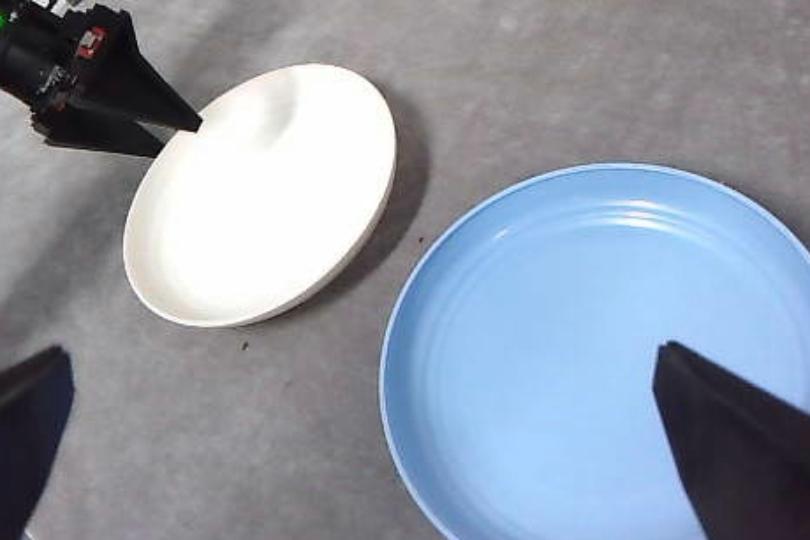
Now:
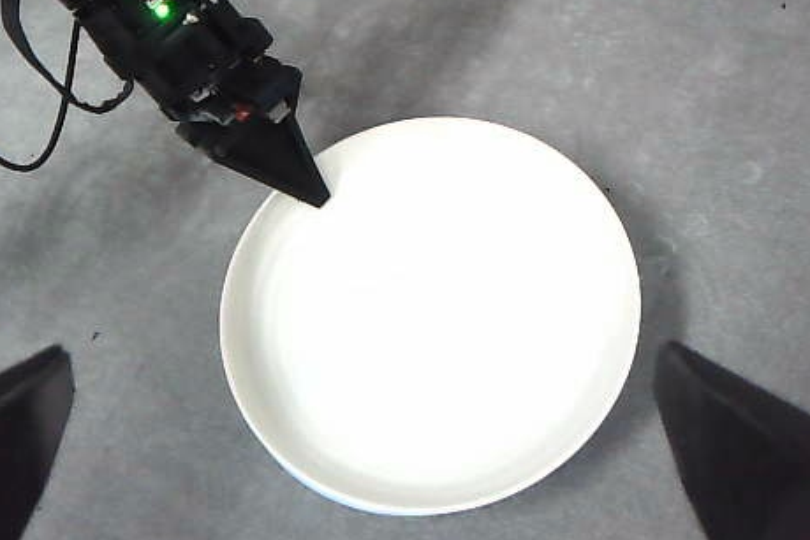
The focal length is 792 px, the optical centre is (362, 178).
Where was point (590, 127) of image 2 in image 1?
out of view
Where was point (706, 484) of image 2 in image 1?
on the gripper
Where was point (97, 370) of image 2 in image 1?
[246, 382]
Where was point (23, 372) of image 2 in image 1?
on the gripper
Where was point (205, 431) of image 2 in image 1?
[349, 461]
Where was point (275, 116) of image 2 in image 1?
moved
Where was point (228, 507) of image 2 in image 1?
out of view
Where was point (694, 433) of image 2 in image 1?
on the gripper
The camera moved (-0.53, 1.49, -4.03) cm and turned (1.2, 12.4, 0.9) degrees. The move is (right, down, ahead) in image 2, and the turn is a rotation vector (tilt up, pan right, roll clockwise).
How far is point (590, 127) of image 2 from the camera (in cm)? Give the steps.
In image 1: out of view, so can't triangulate
Depth ≈ 46.7 cm
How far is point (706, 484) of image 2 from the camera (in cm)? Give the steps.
In image 1: it moves with the camera, so can't triangulate
Depth ≈ 10.6 cm
